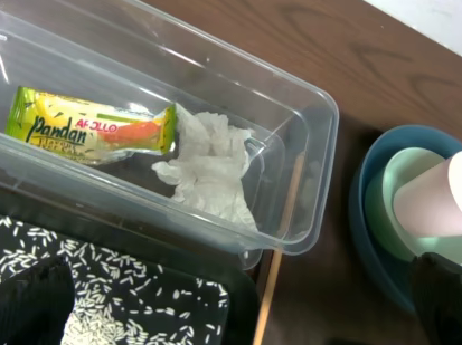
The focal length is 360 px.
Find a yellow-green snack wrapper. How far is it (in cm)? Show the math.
Position in the image: (92, 132)
Edges: (8, 119), (172, 139)
Apparent size = √((172 − 8)² + (139 − 119)²) = 165 px
Actual size ≈ 12.7 cm
Distance from the camera = focal length × actual size ÷ apparent size = 360 × 12.7 ÷ 165 = 27.7 cm
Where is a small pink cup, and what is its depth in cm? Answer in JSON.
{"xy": [454, 202], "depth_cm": 31.9}
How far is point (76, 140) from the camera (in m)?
0.297
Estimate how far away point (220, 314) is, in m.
0.295
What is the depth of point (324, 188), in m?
0.252
